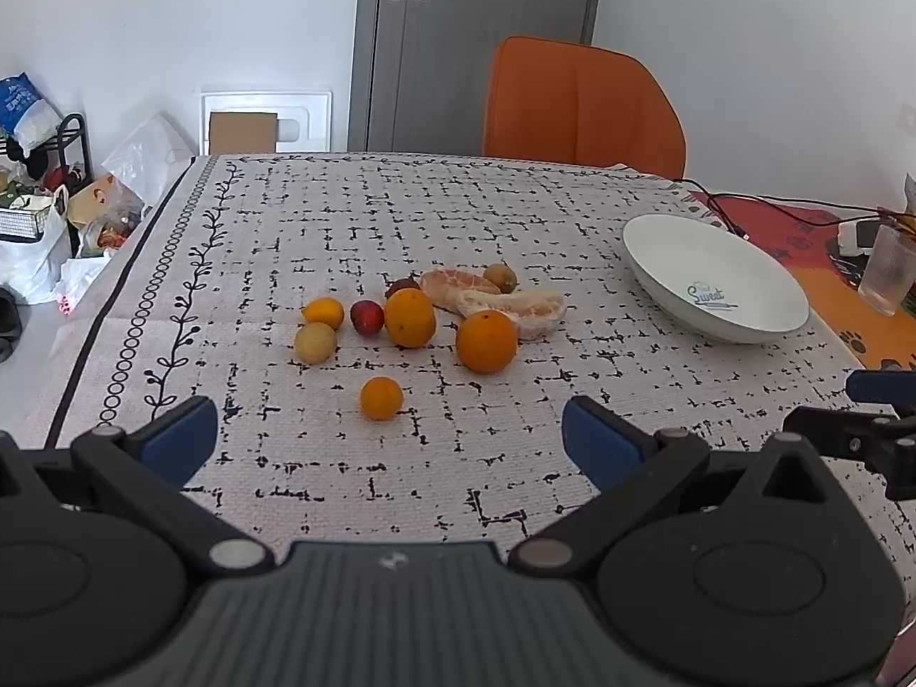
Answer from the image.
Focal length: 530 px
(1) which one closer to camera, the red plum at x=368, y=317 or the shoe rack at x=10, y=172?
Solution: red plum
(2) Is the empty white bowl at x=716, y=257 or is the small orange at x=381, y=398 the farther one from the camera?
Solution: empty white bowl
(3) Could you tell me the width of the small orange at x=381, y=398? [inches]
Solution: 1.0
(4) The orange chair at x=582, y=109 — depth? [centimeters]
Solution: 96.8
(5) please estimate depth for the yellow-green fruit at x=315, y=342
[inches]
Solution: 12.9
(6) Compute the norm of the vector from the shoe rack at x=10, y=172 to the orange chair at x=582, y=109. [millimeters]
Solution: 1883
